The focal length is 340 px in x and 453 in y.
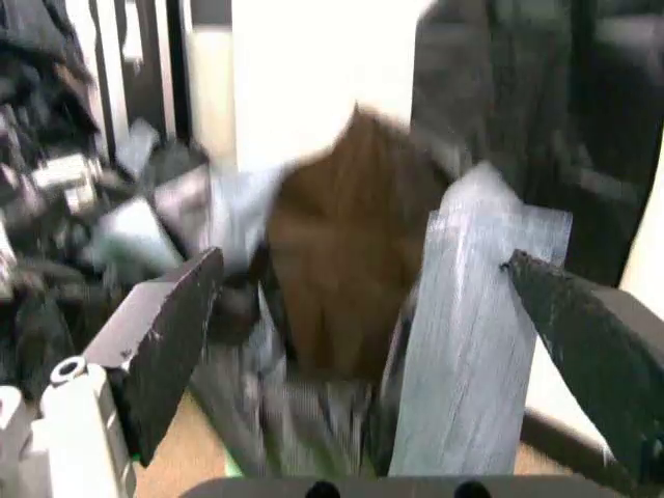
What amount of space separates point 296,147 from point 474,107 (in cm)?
36.7

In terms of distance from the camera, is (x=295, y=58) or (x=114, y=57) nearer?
(x=295, y=58)

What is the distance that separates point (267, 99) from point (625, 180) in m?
0.612

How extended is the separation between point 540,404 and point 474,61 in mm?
395

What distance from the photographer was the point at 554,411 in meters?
0.503

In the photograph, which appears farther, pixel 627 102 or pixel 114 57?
pixel 114 57

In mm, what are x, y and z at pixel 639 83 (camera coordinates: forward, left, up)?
(329, -309, 125)

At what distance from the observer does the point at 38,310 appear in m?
0.506

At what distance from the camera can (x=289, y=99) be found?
2.264 feet

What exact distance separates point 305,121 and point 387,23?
0.697 ft

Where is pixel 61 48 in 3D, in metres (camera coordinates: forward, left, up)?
(0.813, 0.644, 0.371)

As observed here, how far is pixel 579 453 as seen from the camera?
1.615ft

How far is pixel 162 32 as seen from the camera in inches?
40.92

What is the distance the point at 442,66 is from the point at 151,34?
0.946 meters

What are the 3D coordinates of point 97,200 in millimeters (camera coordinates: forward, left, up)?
(389, 267, 44)

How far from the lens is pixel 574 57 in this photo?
0.371m

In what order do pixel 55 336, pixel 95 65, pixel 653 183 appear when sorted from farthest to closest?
pixel 95 65 → pixel 55 336 → pixel 653 183

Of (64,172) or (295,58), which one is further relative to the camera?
(295,58)

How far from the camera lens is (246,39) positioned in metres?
0.730

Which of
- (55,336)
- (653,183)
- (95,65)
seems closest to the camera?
(653,183)

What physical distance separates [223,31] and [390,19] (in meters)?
0.684

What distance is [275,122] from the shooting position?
726 millimetres

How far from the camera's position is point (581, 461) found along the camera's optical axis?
492 mm
